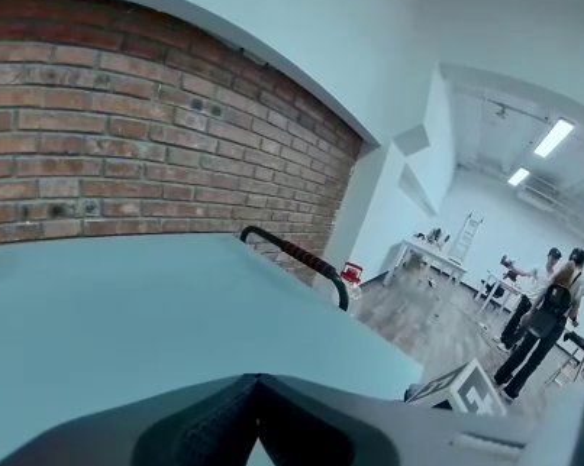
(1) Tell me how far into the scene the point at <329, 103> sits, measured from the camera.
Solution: 94.0 cm.
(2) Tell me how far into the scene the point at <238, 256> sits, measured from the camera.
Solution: 68.0 cm.
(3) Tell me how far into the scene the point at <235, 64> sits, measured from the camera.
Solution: 64.0 cm.
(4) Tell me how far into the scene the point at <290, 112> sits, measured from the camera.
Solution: 90.1 cm.
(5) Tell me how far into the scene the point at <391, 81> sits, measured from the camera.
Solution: 117.4 cm.
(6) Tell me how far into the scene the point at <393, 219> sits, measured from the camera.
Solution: 262.4 cm.
